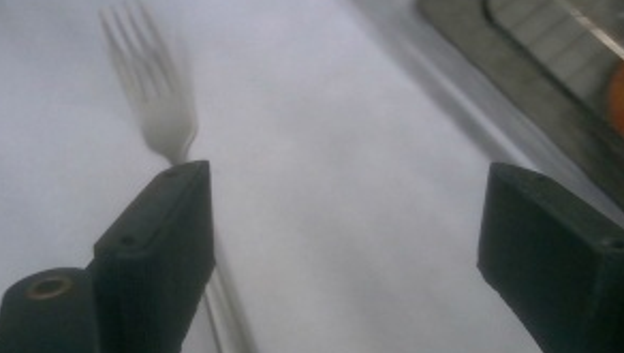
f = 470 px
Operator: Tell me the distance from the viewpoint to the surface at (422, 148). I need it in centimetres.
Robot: From the lens, the surface at (422, 148) is about 18.4 centimetres away.
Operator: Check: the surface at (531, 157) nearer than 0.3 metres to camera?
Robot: yes
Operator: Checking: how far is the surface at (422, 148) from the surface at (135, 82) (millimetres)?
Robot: The distance separating the surface at (422, 148) and the surface at (135, 82) is roughly 125 millimetres.
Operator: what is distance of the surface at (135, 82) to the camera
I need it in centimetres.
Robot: The surface at (135, 82) sits 20.0 centimetres from the camera.
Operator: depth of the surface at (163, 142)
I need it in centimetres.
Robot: The distance between the lens and the surface at (163, 142) is 19.2 centimetres.
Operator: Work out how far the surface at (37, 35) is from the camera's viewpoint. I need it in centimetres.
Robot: From the viewpoint of this photo, the surface at (37, 35) is 21.0 centimetres away.
